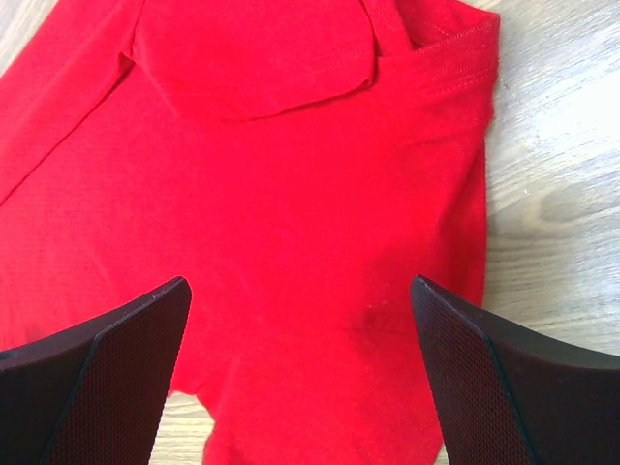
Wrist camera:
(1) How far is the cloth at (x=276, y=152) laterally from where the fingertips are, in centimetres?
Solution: Left: 1.4 cm.
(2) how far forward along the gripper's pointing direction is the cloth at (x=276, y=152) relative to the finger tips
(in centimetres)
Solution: 9.8 cm.
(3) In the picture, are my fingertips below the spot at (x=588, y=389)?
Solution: No.
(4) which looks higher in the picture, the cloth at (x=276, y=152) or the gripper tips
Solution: The cloth at (x=276, y=152).
